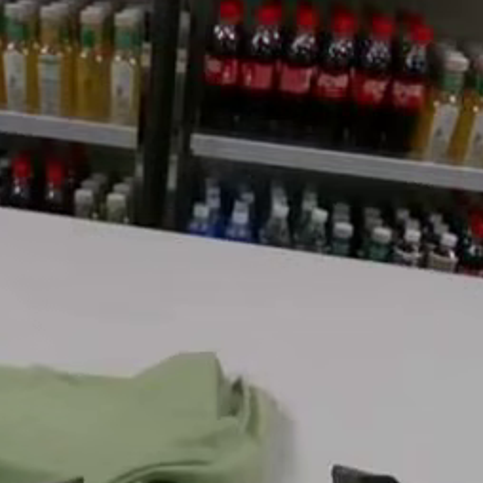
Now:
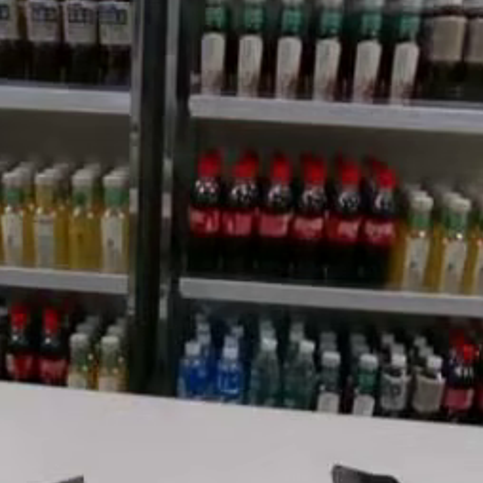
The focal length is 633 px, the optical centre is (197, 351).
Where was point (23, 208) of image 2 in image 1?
[27, 46]
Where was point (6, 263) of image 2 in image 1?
[8, 107]
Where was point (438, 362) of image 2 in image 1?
[452, 240]
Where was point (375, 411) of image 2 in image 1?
hidden
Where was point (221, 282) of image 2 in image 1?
[235, 140]
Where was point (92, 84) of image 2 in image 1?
out of view
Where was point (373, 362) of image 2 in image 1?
[386, 235]
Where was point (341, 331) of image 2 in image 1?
[355, 204]
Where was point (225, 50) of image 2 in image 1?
out of view
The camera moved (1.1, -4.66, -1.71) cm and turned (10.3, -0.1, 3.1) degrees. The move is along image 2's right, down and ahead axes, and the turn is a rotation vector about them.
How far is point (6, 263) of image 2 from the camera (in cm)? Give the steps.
Match in image 1: (8, 107)
Lens distortion: small
Without the rotation = (8, 107) rotated by (-10.3, 0.1, -3.1) degrees = (9, 240)
Shift in y = 240 − 263 = -23 px
Pixels from centre = 240 − 351 = -111 px
Depth = (focal length × move down − pixels from centre × move ahead) / shift = (633 × (-4.66) − (-111) × (-1.71)) / (-23) = (-2949.78 − 189.81) / (-23) = -3139.59 / (-23) = 136.5 cm
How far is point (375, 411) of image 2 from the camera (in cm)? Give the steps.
Match in image 1: hidden, so can't triangulate
Depth by eye ≈ 137.6 cm
